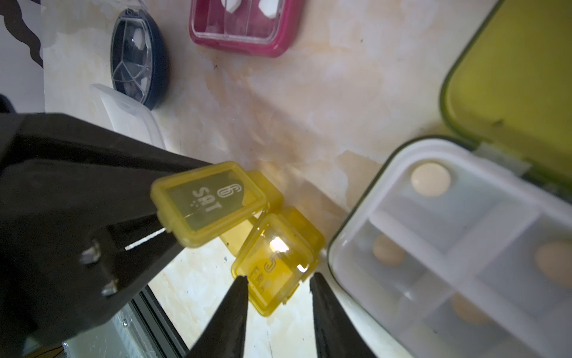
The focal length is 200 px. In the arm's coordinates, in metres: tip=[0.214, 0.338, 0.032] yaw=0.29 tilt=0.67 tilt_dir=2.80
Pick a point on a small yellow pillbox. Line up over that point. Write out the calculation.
Small yellow pillbox: at (276, 270)
Where the gripper would land: (281, 289)
Gap right in the picture: about -0.001 m
Gap up in the picture: about 0.010 m
Picture right, in the arm's axes = (cos(yaw), sin(yaw)) = (cos(0.29), sin(0.29)) = (0.958, 0.286)
Picture up, in the arm's axes = (-sin(yaw), cos(yaw)) = (-0.286, 0.958)
Move = gap right * picture right + gap up * picture up = -0.001 * (0.958, 0.286) + 0.010 * (-0.286, 0.958) = (-0.004, 0.009) m
Target = tip + move = (0.214, 0.338) + (-0.004, 0.009) = (0.210, 0.347) m
Distance to move = sqrt((-0.004)^2 + 0.009^2) = 0.010 m
Lined up already (within 0.02 m)? 0.010 < 0.02, so yes
